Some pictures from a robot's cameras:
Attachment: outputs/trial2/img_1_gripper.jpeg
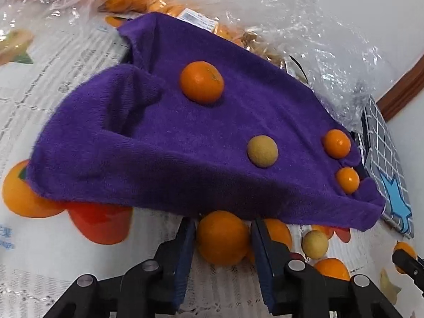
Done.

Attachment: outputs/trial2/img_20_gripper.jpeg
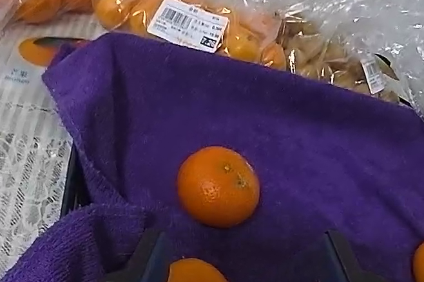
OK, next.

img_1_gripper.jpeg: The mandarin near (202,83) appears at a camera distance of 0.18 m.
